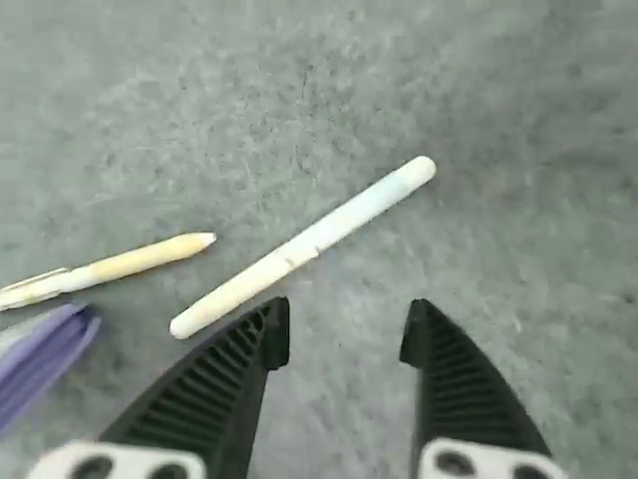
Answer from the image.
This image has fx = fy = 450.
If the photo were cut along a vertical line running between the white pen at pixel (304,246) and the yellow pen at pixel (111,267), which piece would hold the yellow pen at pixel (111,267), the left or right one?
Left.
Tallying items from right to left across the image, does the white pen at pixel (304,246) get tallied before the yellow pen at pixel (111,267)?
Yes.
